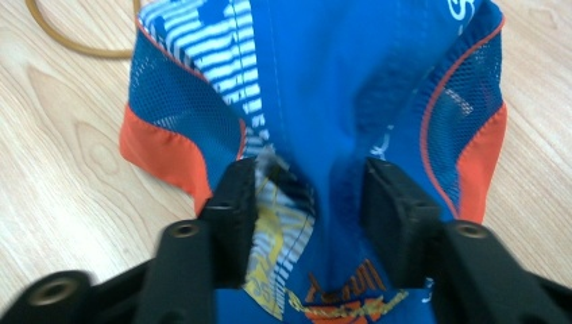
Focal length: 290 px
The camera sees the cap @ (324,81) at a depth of 9 centimeters.
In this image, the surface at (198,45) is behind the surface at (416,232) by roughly 2 centimeters.
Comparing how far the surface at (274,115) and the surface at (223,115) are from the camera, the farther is the surface at (223,115).
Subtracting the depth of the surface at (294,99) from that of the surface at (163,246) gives -2 centimeters.
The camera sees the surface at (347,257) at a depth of 9 centimeters.
